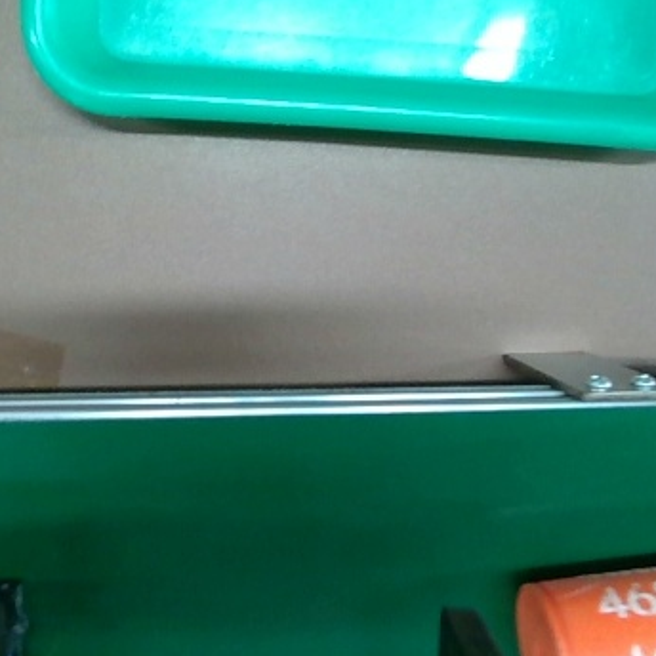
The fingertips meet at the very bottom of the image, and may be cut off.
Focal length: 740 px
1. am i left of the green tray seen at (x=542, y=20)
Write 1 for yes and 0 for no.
1
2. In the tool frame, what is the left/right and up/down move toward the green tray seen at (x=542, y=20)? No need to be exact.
It's 11 centimeters right and 17 centimeters up.
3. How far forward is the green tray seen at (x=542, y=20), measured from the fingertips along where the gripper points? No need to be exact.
Looks like 12 centimeters.
